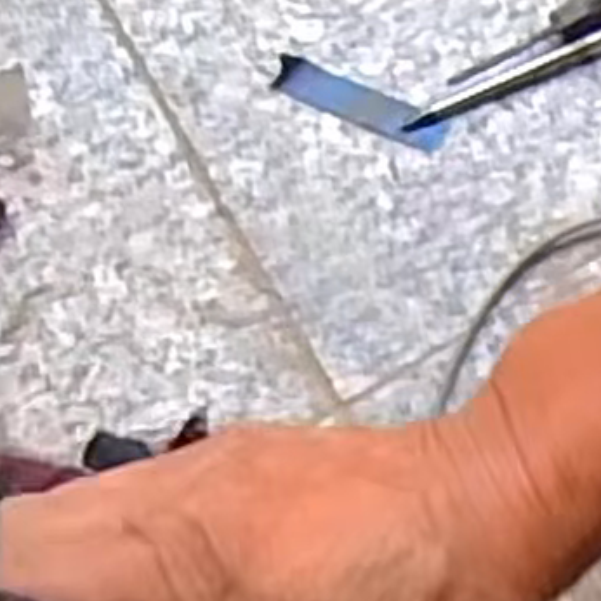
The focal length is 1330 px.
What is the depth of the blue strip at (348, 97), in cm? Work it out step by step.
Edges: (278, 70), (443, 141)
Actual size ≈ 7.3 cm
Apparent size = sqrt((443 - 278)^2 + (141 - 70)^2) = 180 px
Distance = focal length * actual size / apparent size = 1330 * 7.3 / 180 = 53.9 cm
